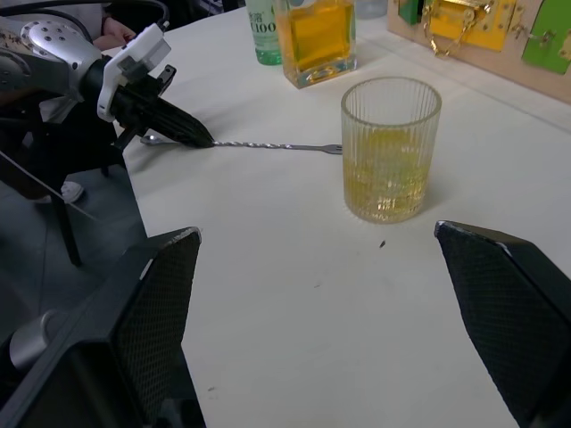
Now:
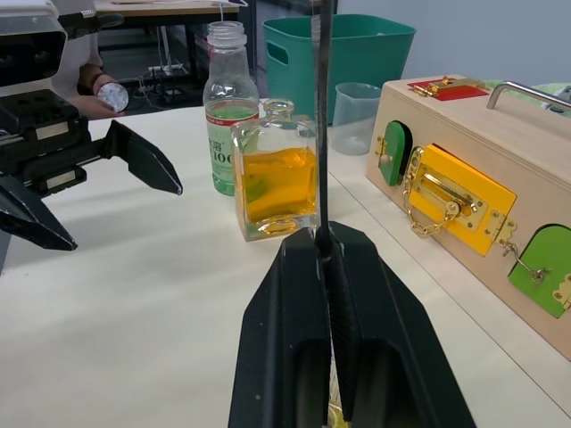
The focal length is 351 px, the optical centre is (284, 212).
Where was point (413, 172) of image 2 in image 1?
[430, 4]
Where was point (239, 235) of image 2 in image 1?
[291, 87]
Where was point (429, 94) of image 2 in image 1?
out of view
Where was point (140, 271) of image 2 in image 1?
[222, 121]
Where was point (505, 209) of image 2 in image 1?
out of view
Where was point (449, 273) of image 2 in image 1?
[471, 77]
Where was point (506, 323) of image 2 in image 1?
[523, 96]
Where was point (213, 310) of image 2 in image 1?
[287, 131]
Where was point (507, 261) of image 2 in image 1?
[519, 43]
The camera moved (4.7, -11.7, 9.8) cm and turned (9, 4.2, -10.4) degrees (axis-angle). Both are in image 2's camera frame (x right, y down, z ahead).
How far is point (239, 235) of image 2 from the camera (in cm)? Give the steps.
In image 1: (291, 87)
Lens distortion: small
With the camera's turn undone = (291, 87) rotated by (-9, -4.2, 10.4) degrees = (282, 147)
Parallax in y = 147 − 235 = -88 px
Pixels from centre = 147 − 212 = -65 px
Depth = (focal length × move down − pixels from centre × move ahead) / parallax = (351 × (-11.7) − (-65) × 9.8) / (-88) = (-4106.7 − (-637)) / (-88) = -3469.7 / (-88) = 39.4 cm
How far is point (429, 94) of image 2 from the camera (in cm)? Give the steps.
In image 1: out of view, so can't triangulate
Estimated depth ≈ 38.4 cm
